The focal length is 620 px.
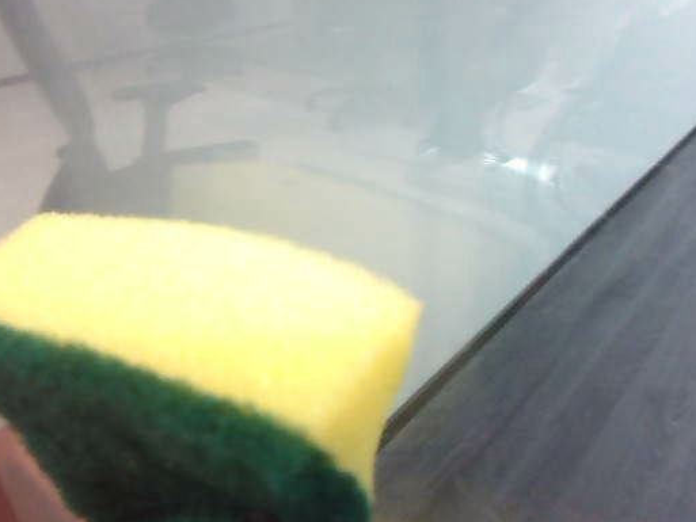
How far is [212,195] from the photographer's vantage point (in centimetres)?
72.8

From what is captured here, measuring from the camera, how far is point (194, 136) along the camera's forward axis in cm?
67.8

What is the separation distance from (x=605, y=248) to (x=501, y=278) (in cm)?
64.4

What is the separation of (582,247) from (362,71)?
4.766 feet

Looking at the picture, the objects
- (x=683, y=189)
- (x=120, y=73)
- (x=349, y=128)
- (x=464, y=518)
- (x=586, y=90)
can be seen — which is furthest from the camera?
(x=683, y=189)

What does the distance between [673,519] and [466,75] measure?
0.936 metres

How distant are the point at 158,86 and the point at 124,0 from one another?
8.6 cm

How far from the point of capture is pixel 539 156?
1560 millimetres

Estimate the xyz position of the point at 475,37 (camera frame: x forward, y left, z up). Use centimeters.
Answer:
(111.5, -23.3, 41.0)

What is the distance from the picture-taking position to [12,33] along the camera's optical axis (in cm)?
49.1

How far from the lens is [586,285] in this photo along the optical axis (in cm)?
189.7

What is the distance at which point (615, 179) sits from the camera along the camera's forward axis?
7.235ft

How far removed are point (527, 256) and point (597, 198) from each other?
1.779ft

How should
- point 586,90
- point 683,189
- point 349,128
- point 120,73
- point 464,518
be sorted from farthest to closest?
point 683,189 → point 586,90 → point 464,518 → point 349,128 → point 120,73

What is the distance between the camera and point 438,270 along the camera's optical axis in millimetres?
1325

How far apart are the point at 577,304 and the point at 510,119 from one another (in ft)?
2.330

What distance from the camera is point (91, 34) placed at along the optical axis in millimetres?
544

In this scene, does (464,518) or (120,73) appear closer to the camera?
(120,73)

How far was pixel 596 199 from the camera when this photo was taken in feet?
6.917

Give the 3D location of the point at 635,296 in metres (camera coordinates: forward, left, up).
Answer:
(1.840, -0.861, -0.105)

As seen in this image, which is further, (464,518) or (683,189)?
(683,189)

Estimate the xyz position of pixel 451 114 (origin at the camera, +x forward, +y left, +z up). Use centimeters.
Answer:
(113.7, -19.2, 27.3)
